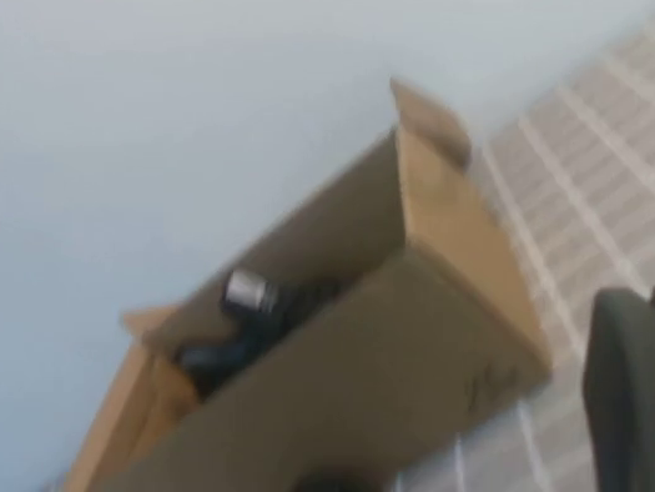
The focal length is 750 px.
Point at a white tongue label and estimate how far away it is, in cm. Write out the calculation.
Location: (245, 289)
Opposite edges: (228, 283), (264, 294)
Size in the image = √((264 − 228)² + (294 − 283)²) = 38 px
Actual size ≈ 2.9 cm
Depth = focal length × actual size ÷ size in the image = 750 × 2.9 ÷ 38 = 57.2 cm
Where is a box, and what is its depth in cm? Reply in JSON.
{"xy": [433, 342], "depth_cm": 42.5}
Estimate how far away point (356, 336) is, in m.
0.422
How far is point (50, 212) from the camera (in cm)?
80.2
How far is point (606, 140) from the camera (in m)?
0.606
